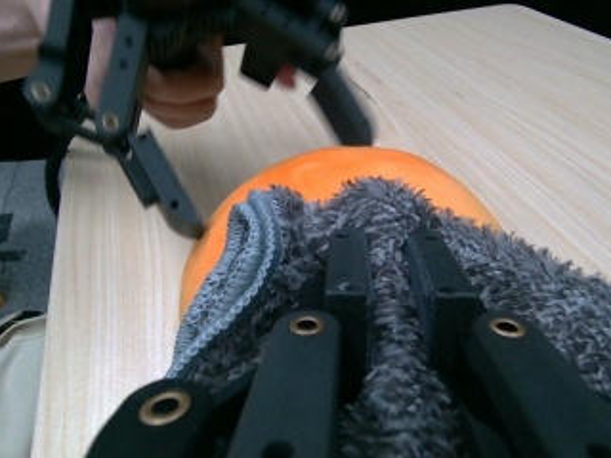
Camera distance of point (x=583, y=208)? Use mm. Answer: ~257 millimetres
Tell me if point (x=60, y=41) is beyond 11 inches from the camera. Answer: Nope
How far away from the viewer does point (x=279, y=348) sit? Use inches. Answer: ~2.5 inches
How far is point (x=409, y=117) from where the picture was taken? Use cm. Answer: ~35.9 centimetres
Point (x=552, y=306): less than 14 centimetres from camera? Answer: Yep
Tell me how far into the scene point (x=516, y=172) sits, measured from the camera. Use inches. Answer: ~11.4 inches
